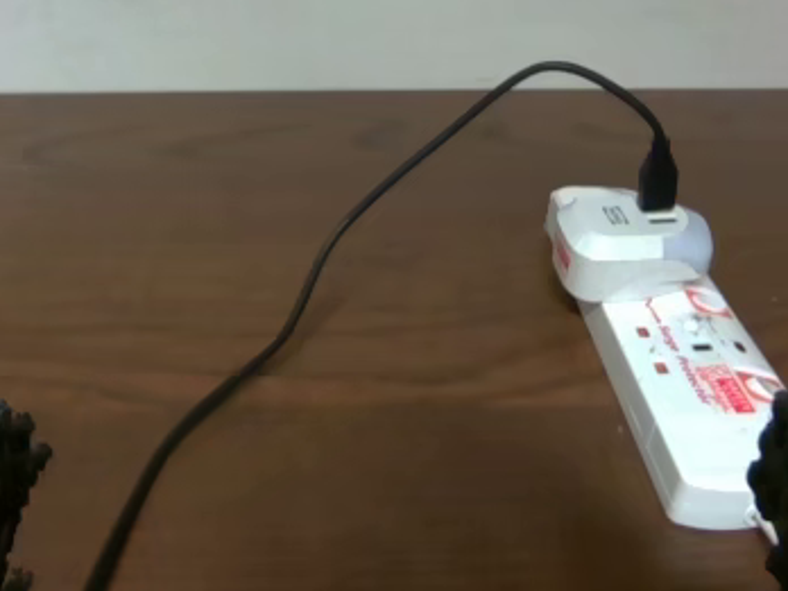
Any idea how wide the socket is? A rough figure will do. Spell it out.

six centimetres

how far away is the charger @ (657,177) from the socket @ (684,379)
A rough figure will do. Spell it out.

ten centimetres

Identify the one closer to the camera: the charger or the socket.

the socket

